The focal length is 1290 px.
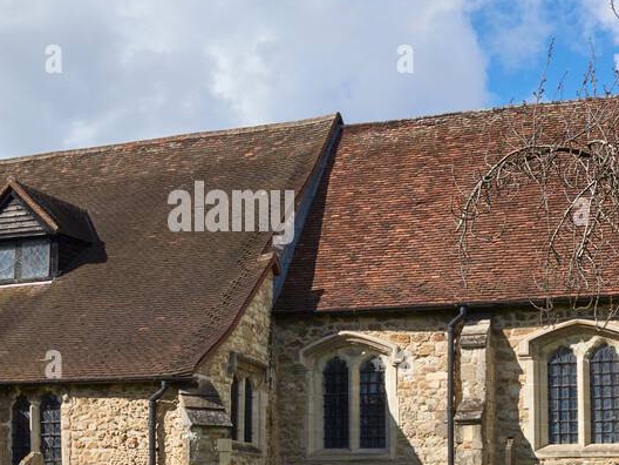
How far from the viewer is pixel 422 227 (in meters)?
25.2

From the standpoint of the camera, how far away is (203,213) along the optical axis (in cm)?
2644

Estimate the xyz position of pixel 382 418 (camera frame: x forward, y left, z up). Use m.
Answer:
(23.89, -1.35, -3.45)

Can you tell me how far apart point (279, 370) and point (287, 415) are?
2.82ft

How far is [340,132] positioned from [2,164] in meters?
8.33

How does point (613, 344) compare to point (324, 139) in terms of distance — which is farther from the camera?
point (324, 139)

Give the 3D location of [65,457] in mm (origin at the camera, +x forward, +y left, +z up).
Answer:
(22198, 4276, -3929)

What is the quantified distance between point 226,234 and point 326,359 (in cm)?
328

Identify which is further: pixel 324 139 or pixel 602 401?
pixel 324 139

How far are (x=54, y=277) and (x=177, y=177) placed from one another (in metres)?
3.83

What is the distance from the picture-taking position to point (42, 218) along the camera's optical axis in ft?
82.8

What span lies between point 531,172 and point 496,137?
41.4ft

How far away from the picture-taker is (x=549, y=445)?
911 inches

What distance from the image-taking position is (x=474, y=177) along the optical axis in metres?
25.8

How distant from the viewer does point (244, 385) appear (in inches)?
912

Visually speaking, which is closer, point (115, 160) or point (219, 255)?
point (219, 255)

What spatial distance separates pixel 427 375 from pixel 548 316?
7.99 ft

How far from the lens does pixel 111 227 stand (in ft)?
86.9

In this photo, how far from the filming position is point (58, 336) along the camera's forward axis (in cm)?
2320

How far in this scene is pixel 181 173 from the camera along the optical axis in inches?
1095

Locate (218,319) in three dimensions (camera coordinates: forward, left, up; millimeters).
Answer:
(22365, 1589, -1526)
